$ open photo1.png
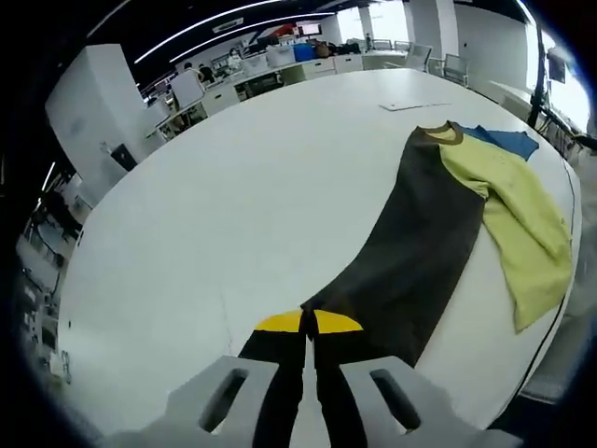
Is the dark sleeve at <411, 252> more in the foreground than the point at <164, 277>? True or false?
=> true
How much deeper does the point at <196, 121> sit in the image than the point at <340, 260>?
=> Around 137.2 in, I think.
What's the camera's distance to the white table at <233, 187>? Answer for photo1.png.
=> Approximately 12.9 in.
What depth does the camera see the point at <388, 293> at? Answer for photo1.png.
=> Roughly 6.2 in from the viewpoint.
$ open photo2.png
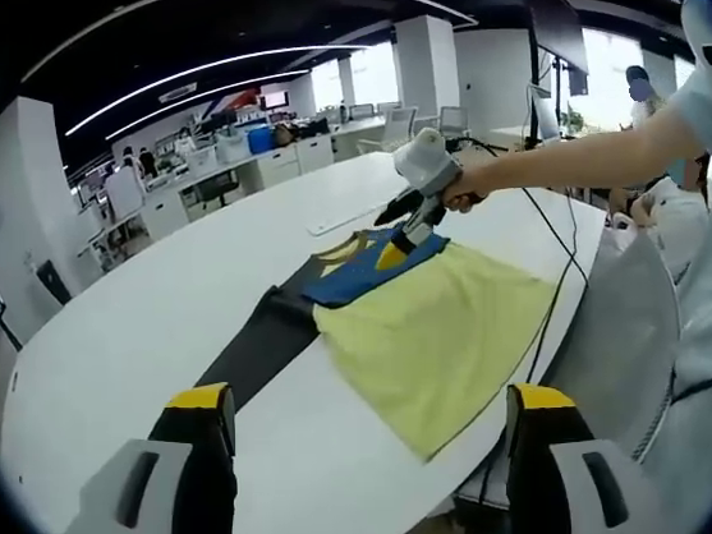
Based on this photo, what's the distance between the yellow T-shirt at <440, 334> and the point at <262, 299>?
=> The distance is about 12.1 in.
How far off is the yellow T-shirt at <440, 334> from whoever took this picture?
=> It's 14.4 in away.
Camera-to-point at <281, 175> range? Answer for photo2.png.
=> Depth: 95.5 in.
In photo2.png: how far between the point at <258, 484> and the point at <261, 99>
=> It's about 220.4 in.
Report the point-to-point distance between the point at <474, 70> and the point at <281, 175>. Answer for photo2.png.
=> 165.7 in
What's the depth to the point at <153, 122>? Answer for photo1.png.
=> Its depth is about 58.9 in.
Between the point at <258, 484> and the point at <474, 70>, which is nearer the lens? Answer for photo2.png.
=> the point at <258, 484>
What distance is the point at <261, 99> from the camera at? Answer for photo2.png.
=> Somewhere near 167.2 in.
